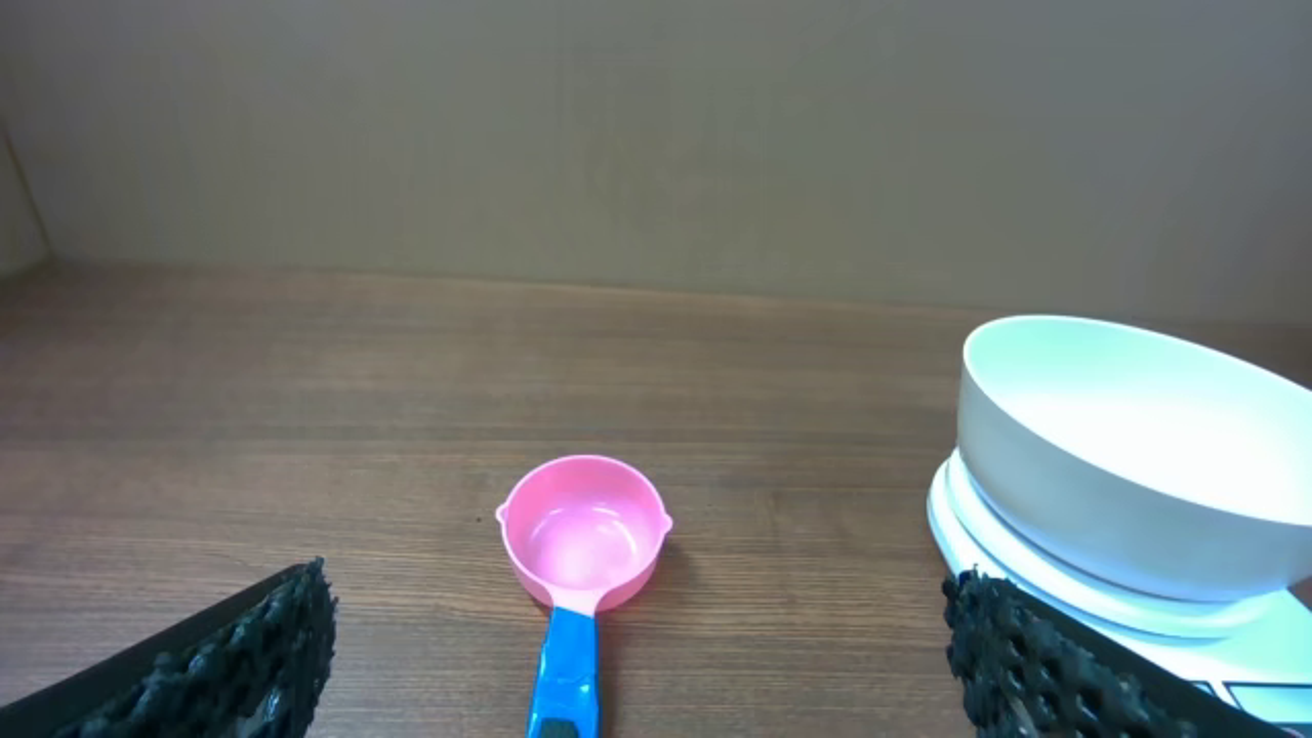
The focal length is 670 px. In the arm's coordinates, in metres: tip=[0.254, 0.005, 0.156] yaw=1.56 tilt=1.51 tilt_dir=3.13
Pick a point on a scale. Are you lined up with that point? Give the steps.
Scale: at (1233, 646)
Going straight down, the gripper lands: below the picture
Error right in the picture: about 0.251 m
Error up in the picture: about 0.117 m
Picture right, in the arm's axes = (cos(yaw), sin(yaw)) = (cos(1.56), sin(1.56)) = (0.011, 1.000)
Picture up, in the arm's axes = (-sin(yaw), cos(yaw)) = (-1.000, 0.011)
Move = error right * picture right + error up * picture up = 0.251 * (0.011, 1.000) + 0.117 * (-1.000, 0.011) = (-0.114, 0.252) m
Target = tip + move = (0.254, 0.005) + (-0.114, 0.252) = (0.140, 0.257) m
Distance to move = sqrt((-0.114)^2 + 0.252^2) = 0.277 m
Lined up (within 0.02 m)? 0.277 >= 0.02, so no
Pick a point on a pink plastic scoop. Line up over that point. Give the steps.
Pink plastic scoop: at (585, 521)
Going straight down, the gripper lands: below the picture
Error right in the picture: about -0.027 m
Error up in the picture: about 0.187 m
Picture right, in the arm's axes = (cos(yaw), sin(yaw)) = (cos(1.56), sin(1.56)) = (0.011, 1.000)
Picture up, in the arm's axes = (-sin(yaw), cos(yaw)) = (-1.000, 0.011)
Move = error right * picture right + error up * picture up = -0.027 * (0.011, 1.000) + 0.187 * (-1.000, 0.011) = (-0.187, -0.025) m
Target = tip + move = (0.254, 0.005) + (-0.187, -0.025) = (0.067, -0.020) m
Distance to move = sqrt((-0.187)^2 + (-0.025)^2) = 0.189 m
Already lined up (within 0.02 m)? 0.189 >= 0.02, so no
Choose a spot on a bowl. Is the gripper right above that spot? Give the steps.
Bowl: at (1136, 439)
Going straight down, the gripper lands: below the picture
Error right in the picture: about 0.273 m
Error up in the picture: about 0.233 m
Picture right, in the arm's axes = (cos(yaw), sin(yaw)) = (cos(1.56), sin(1.56)) = (0.011, 1.000)
Picture up, in the arm's axes = (-sin(yaw), cos(yaw)) = (-1.000, 0.011)
Move = error right * picture right + error up * picture up = 0.273 * (0.011, 1.000) + 0.233 * (-1.000, 0.011) = (-0.230, 0.276) m
Target = tip + move = (0.254, 0.005) + (-0.230, 0.276) = (0.024, 0.281) m
Distance to move = sqrt((-0.230)^2 + 0.276^2) = 0.359 m
Lined up (within 0.02 m)? 0.359 >= 0.02, so no
